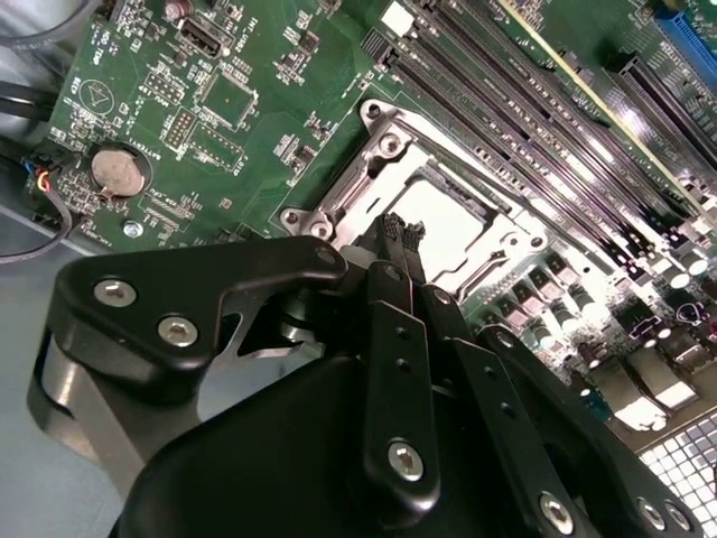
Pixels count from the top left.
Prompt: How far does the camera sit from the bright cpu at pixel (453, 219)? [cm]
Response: 18.4 cm.

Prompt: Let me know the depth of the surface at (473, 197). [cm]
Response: 18.4 cm.

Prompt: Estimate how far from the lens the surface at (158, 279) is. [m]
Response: 0.081 m.

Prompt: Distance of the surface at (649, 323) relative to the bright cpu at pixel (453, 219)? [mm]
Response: 115 mm.

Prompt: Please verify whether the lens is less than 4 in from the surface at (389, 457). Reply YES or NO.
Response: YES.

